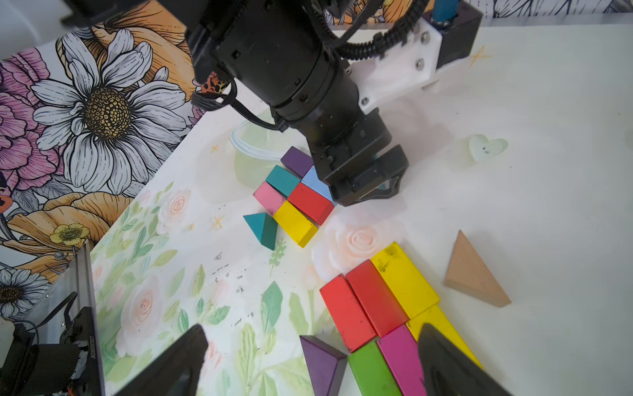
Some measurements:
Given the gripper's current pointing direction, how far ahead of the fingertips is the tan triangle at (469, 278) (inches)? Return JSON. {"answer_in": 2.6}
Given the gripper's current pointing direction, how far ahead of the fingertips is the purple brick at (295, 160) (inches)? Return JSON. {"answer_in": 10.0}
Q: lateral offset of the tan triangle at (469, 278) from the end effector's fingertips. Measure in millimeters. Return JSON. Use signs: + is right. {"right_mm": 120}
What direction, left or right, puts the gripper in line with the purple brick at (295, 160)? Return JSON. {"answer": "left"}
